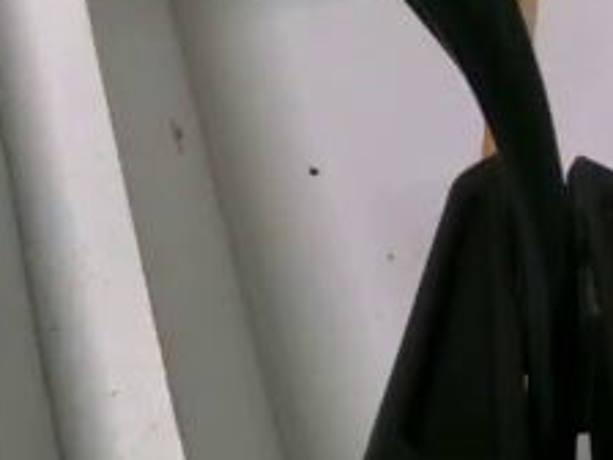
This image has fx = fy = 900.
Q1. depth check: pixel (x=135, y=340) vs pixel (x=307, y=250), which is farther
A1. pixel (x=307, y=250)

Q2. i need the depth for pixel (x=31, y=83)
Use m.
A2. 0.172 m

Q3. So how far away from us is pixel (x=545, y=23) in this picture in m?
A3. 0.288 m

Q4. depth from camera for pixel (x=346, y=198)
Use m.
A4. 0.289 m

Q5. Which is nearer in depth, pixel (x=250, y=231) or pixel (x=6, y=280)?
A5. pixel (x=6, y=280)

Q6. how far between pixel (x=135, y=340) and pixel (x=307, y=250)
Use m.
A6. 0.136 m

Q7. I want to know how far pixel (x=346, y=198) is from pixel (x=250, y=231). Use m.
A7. 0.033 m

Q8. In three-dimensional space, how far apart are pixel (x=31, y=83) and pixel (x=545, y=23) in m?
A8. 0.178 m

